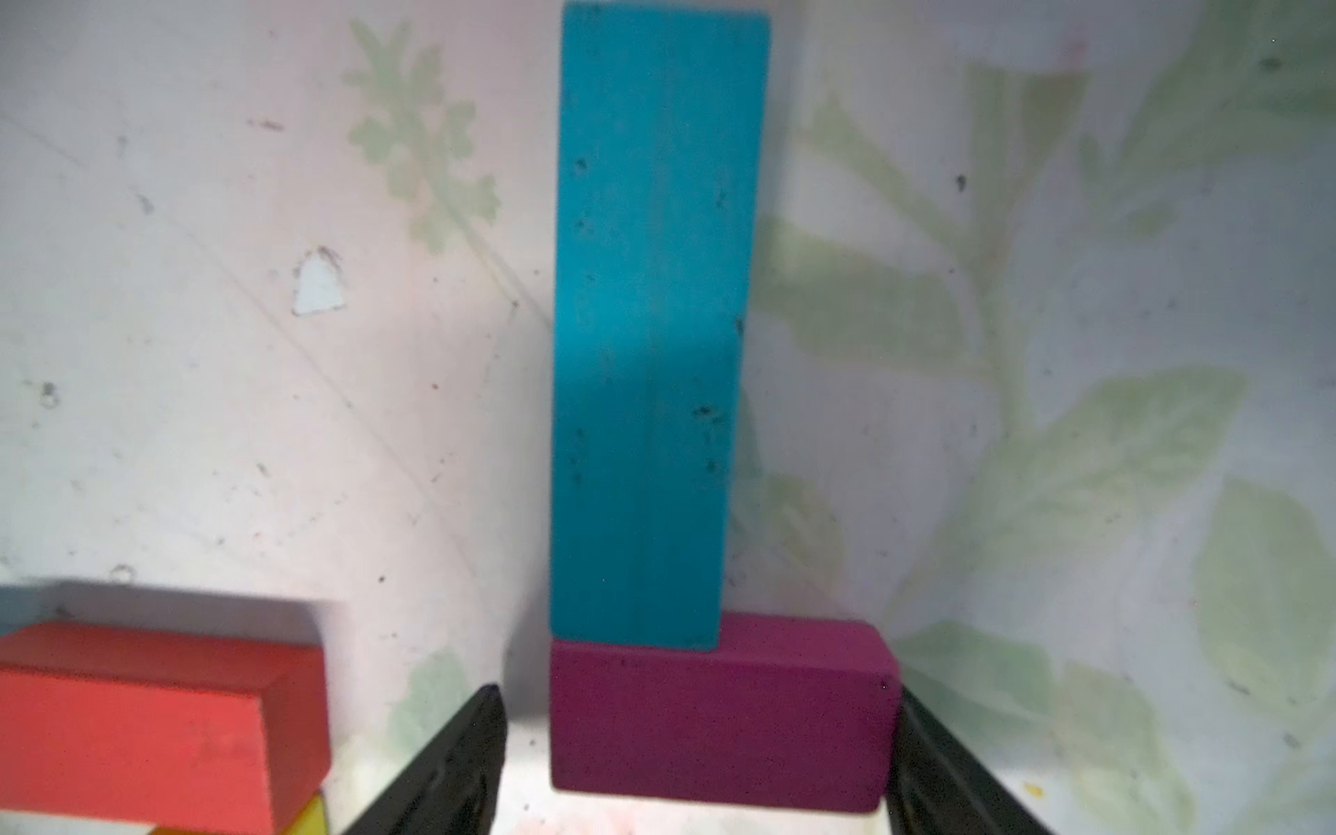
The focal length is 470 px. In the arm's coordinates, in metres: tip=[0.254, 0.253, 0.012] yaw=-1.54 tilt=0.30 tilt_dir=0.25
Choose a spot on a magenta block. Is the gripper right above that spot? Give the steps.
Magenta block: at (758, 723)
Where the gripper would land: (673, 696)
Gap right in the image ≈ 0.015 m
Gap up in the image ≈ 0.007 m (measured in the arm's xy plane; from this camera angle, the point appears below the landing spot)
Image right, in the arm's axes = (cos(yaw), sin(yaw)) = (cos(-1.54), sin(-1.54)) = (0.031, -1.000)
Image up, in the arm's axes = (-sin(yaw), cos(yaw)) = (1.000, 0.031)
Move = gap right × image right + gap up × image up = 0.015 × (0.031, -1.000) + 0.007 × (1.000, 0.031) = (0.007, -0.015) m
New position = tip + move = (0.254, 0.253) + (0.007, -0.015) = (0.261, 0.238) m
Distance to move = √(0.007² + (-0.015)²) = 0.017 m
Lined up (within 0.02 m)? 0.017 < 0.02, so yes
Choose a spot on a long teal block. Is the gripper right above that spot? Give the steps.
Long teal block: at (661, 71)
Where the gripper would land: (673, 696)
Gap right in the image ≈ -0.002 m
Gap up in the image ≈ 0.101 m
Image right, in the arm's axes = (cos(yaw), sin(yaw)) = (cos(-1.54), sin(-1.54)) = (0.031, -1.000)
Image up, in the arm's axes = (-sin(yaw), cos(yaw)) = (1.000, 0.031)
Move = gap right × image right + gap up × image up = -0.002 × (0.031, -1.000) + 0.101 × (1.000, 0.031) = (0.101, 0.005) m
New position = tip + move = (0.254, 0.253) + (0.101, 0.005) = (0.355, 0.258) m
Distance to move = √(0.101² + 0.005²) = 0.101 m
Lined up (within 0.02 m)? 0.101 ≥ 0.02, so no
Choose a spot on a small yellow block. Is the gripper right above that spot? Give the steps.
Small yellow block: at (313, 807)
Where the gripper would land: (673, 696)
Gap right in the image ≈ -0.077 m
Gap up in the image ≈ -0.026 m
Image right, in the arm's axes = (cos(yaw), sin(yaw)) = (cos(-1.54), sin(-1.54)) = (0.031, -1.000)
Image up, in the arm's axes = (-sin(yaw), cos(yaw)) = (1.000, 0.031)
Move = gap right × image right + gap up × image up = -0.077 × (0.031, -1.000) + (-0.026) × (1.000, 0.031) = (-0.028, 0.076) m
New position = tip + move = (0.254, 0.253) + (-0.028, 0.076) = (0.226, 0.329) m
Distance to move = √((-0.028)² + 0.076²) = 0.081 m
Lined up (within 0.02 m)? 0.081 ≥ 0.02, so no
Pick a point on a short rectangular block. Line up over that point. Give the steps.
Short rectangular block: at (164, 728)
Where the gripper would land: (673, 696)
Gap right in the image ≈ -0.092 m
Gap up in the image ≈ 0.001 m
Image right, in the arm's axes = (cos(yaw), sin(yaw)) = (cos(-1.54), sin(-1.54)) = (0.031, -1.000)
Image up, in the arm's axes = (-sin(yaw), cos(yaw)) = (1.000, 0.031)
Move = gap right × image right + gap up × image up = -0.092 × (0.031, -1.000) + 0.001 × (1.000, 0.031) = (-0.002, 0.092) m
New position = tip + move = (0.254, 0.253) + (-0.002, 0.092) = (0.252, 0.345) m
Distance to move = √((-0.002)² + 0.092²) = 0.092 m
Lined up before moving (within 0.02 m)? 0.092 ≥ 0.02, so no
